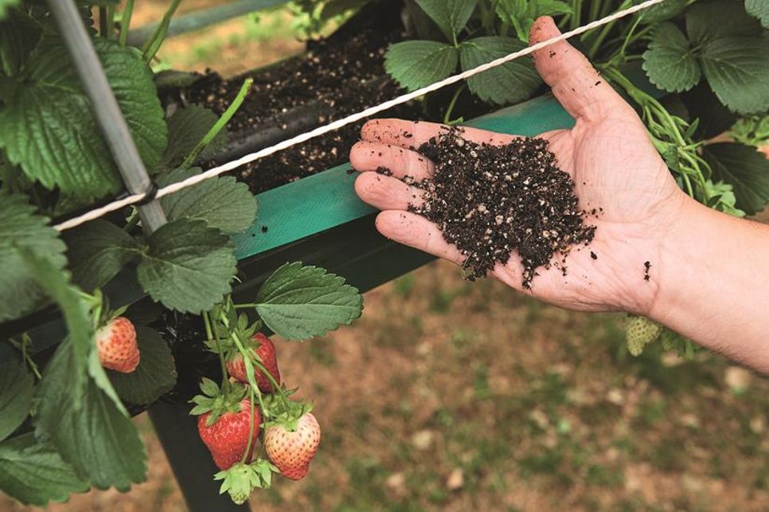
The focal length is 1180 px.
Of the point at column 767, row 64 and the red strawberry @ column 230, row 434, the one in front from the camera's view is the red strawberry @ column 230, row 434.
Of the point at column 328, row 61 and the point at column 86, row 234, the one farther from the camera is the point at column 328, row 61.
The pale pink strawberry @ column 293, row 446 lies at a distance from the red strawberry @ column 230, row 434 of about three centimetres.
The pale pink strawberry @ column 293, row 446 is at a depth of sixty-one centimetres.
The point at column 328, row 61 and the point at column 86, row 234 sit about thirty-five centimetres from each other.
